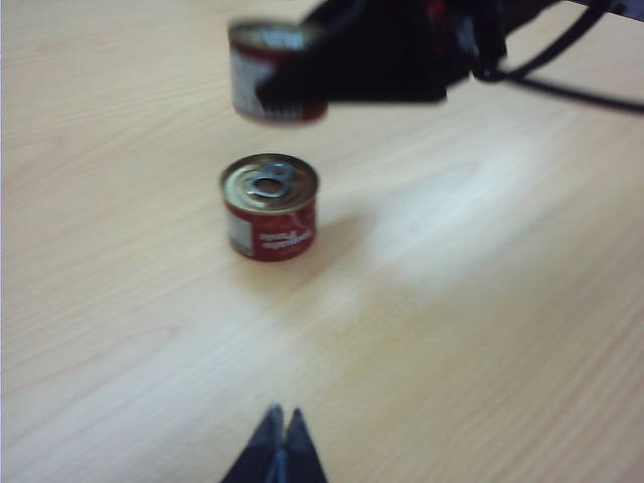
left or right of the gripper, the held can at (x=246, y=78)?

left

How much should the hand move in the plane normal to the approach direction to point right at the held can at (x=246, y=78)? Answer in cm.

3.4 cm left; 4.0 cm up

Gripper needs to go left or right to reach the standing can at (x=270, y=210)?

left

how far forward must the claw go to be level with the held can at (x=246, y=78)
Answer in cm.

about 17.2 cm

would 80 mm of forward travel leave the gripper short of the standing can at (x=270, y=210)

yep

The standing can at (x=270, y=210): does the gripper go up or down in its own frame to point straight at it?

down

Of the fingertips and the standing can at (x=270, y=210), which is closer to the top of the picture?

the standing can at (x=270, y=210)

